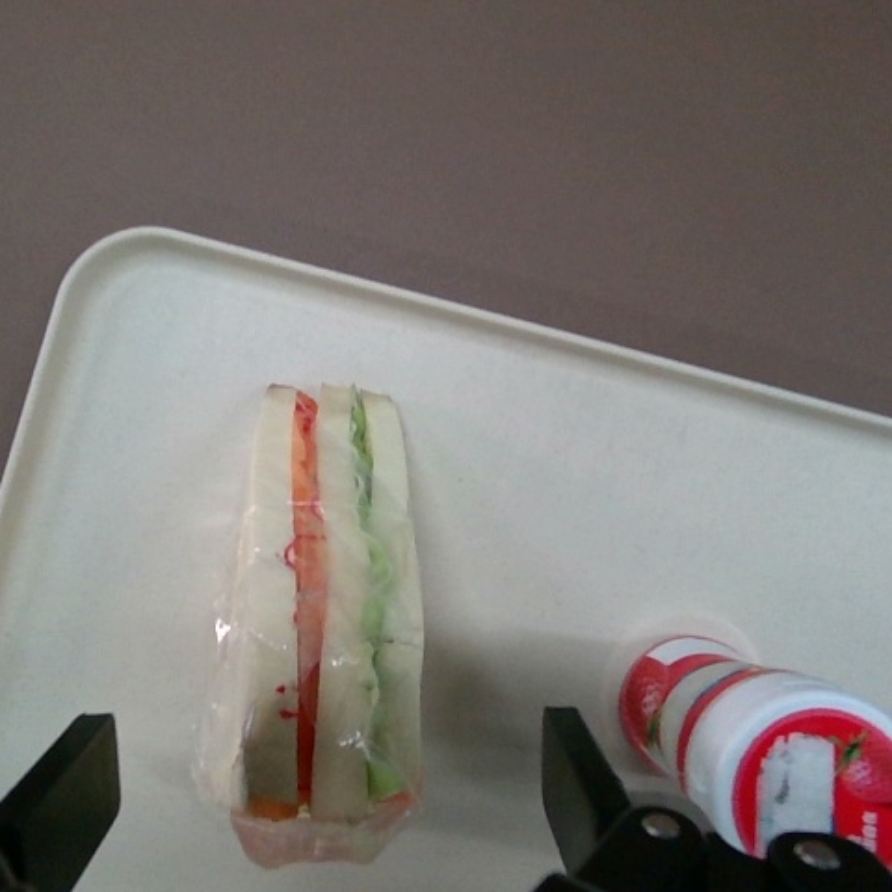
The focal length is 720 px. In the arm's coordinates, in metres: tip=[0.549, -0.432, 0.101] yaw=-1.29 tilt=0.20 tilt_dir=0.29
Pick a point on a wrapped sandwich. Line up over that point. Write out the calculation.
Wrapped sandwich: pixel (318, 630)
Where the gripper would land: (326, 683)
Offset right in the picture: about -0.003 m
Offset up in the picture: about 0.011 m
Picture right, in the arm's axes = (cos(yaw), sin(yaw)) = (cos(-1.29), sin(-1.29)) = (0.277, -0.961)
Picture up, in the arm's axes = (-sin(yaw), cos(yaw)) = (0.961, 0.277)
Move = offset right * picture right + offset up * picture up = -0.003 * (0.277, -0.961) + 0.011 * (0.961, 0.277) = (0.010, 0.006) m
Goal = tip + move = (0.549, -0.432) + (0.010, 0.006) = (0.559, -0.426) m
Distance to move = sqrt(0.010^2 + 0.006^2) = 0.012 m
Already lined up (within 0.02 m)? 0.012 < 0.02, so yes
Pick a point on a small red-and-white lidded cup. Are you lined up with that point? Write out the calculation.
Small red-and-white lidded cup: pixel (783, 762)
Where the gripper would land: (326, 683)
Offset right in the picture: about 0.110 m
Offset up in the picture: about -0.023 m
Picture right, in the arm's axes = (cos(yaw), sin(yaw)) = (cos(-1.29), sin(-1.29)) = (0.277, -0.961)
Picture up, in the arm's axes = (-sin(yaw), cos(yaw)) = (0.961, 0.277)
Move = offset right * picture right + offset up * picture up = 0.110 * (0.277, -0.961) + (-0.023) * (0.961, 0.277) = (0.008, -0.112) m
Goal = tip + move = (0.549, -0.432) + (0.008, -0.112) = (0.557, -0.544) m
Distance to move = sqrt(0.008^2 + (-0.112)^2) = 0.112 m
Lined up (within 0.02 m)? 0.112 >= 0.02, so no
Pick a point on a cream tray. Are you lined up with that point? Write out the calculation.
Cream tray: pixel (134, 355)
Where the gripper would land: (326, 683)
Offset right in the picture: about -0.077 m
Offset up in the picture: about 0.094 m
Picture right, in the arm's axes = (cos(yaw), sin(yaw)) = (cos(-1.29), sin(-1.29)) = (0.277, -0.961)
Picture up, in the arm's axes = (-sin(yaw), cos(yaw)) = (0.961, 0.277)
Move = offset right * picture right + offset up * picture up = -0.077 * (0.277, -0.961) + 0.094 * (0.961, 0.277) = (0.069, 0.100) m
Goal = tip + move = (0.549, -0.432) + (0.069, 0.100) = (0.618, -0.332) m
Distance to move = sqrt(0.069^2 + 0.100^2) = 0.121 m
Lined up (within 0.02 m)? 0.121 >= 0.02, so no
